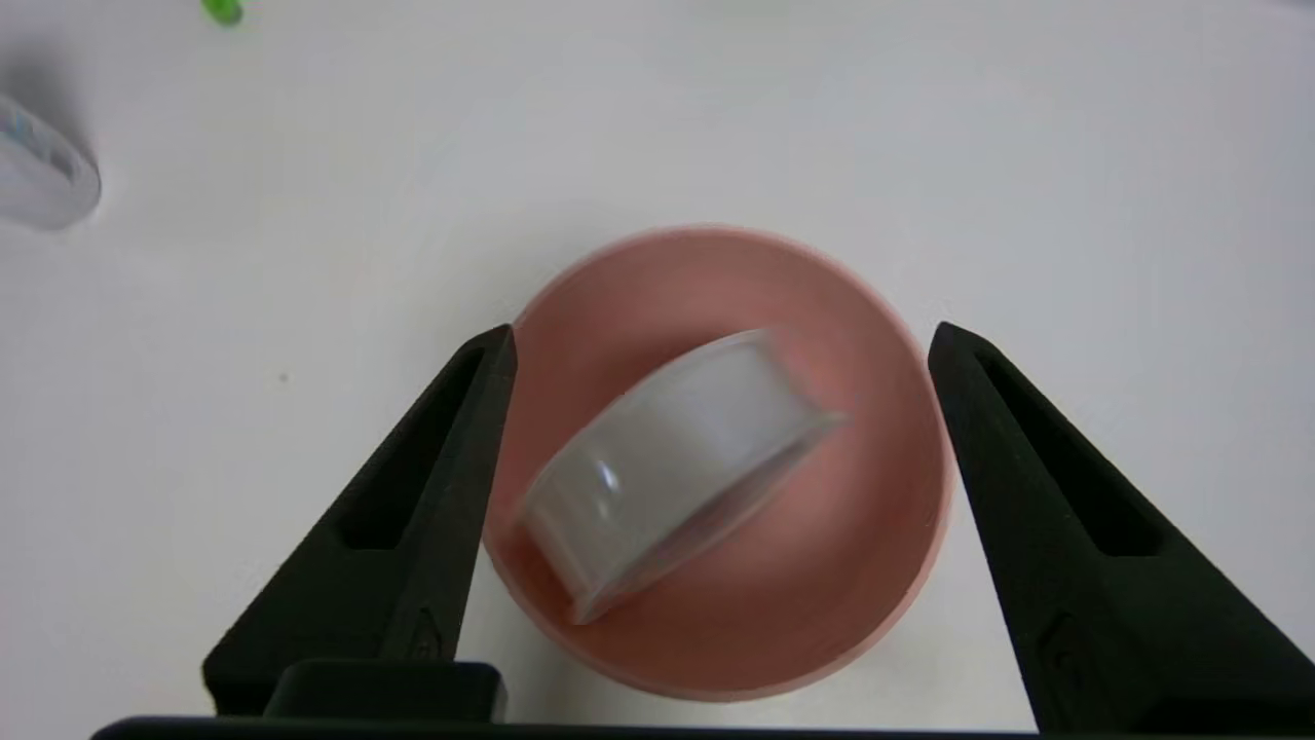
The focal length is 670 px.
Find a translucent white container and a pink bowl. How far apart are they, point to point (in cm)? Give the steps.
Translucent white container: at (668, 463), depth ≈ 18.3 cm
Pink bowl: at (873, 534), depth ≈ 23.8 cm
Offset across the image ≈ 8.1 cm
Depth offset = 23.8 - 18.3 = 5.5 cm
Total distance = √(offset across the image² + depth offset²) = √(8.1² + 5.5²) = 9.8 cm
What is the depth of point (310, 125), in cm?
34.2
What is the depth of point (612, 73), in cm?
35.6
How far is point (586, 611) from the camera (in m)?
0.201
